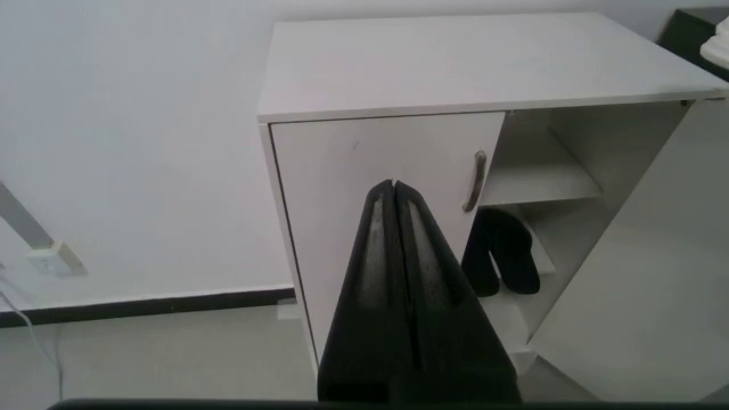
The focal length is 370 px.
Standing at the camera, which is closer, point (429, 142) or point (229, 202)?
point (429, 142)

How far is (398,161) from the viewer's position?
36.6 centimetres

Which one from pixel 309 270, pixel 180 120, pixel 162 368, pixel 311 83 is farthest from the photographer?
pixel 162 368

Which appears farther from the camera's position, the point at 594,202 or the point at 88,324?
the point at 88,324

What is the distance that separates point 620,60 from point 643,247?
0.810 feet

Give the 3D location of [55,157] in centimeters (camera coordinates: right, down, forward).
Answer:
(-48.7, -8.2, 58.7)

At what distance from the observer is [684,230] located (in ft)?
1.46

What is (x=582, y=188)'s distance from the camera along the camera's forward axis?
20.74 inches

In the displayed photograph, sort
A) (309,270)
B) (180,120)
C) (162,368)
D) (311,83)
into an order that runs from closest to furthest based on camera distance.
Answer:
(311,83), (309,270), (180,120), (162,368)

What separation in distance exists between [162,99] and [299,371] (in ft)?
2.00

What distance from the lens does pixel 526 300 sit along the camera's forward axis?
0.74 m

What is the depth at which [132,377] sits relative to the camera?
0.80 m

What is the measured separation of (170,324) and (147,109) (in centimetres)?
54.3

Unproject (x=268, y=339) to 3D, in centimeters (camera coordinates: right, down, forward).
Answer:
(-21.6, 30.3, 86.1)

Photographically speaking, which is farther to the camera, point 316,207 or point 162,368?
point 162,368

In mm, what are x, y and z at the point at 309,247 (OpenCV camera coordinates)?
(-61, 44, 432)

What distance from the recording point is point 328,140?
0.34 m

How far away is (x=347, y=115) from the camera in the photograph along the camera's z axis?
0.32 metres

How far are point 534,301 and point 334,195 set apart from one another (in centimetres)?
51.9

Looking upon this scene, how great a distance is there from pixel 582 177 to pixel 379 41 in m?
0.36

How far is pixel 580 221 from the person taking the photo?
1.827 feet

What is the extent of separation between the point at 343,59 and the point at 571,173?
1.264 ft

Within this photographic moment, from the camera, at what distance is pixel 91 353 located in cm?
82.5
